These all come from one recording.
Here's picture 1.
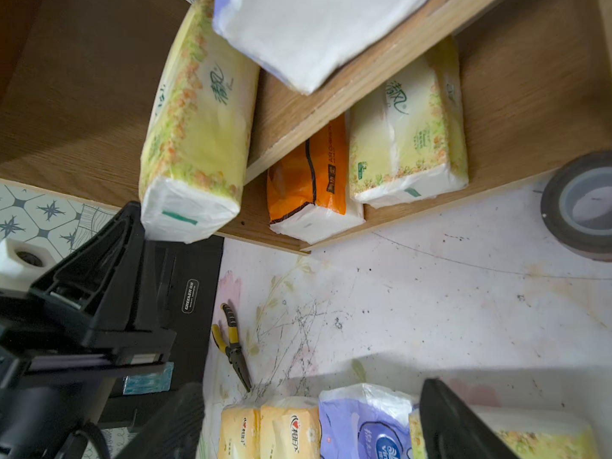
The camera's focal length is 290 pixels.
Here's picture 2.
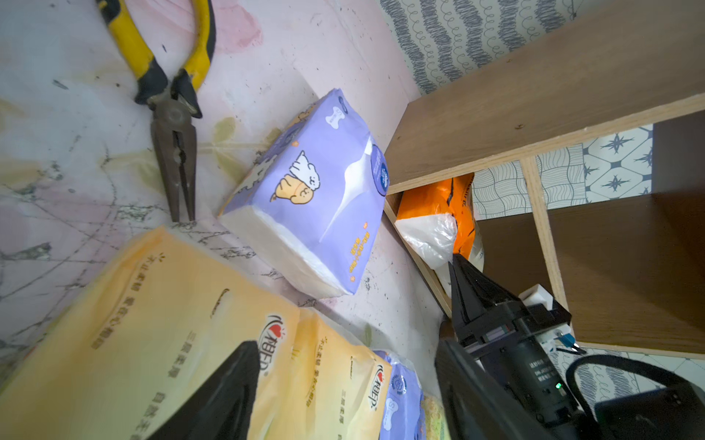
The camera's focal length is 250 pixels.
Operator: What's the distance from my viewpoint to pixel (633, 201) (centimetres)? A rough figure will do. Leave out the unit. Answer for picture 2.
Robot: 43
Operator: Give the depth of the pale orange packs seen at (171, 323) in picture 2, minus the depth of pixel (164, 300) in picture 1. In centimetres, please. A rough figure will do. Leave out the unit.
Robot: -42
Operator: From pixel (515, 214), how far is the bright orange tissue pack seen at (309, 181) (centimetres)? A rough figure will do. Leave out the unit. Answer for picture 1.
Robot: 17
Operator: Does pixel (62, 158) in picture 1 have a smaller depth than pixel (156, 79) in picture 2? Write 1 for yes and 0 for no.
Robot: 0
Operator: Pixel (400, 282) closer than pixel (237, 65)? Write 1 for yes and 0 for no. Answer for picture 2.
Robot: 0
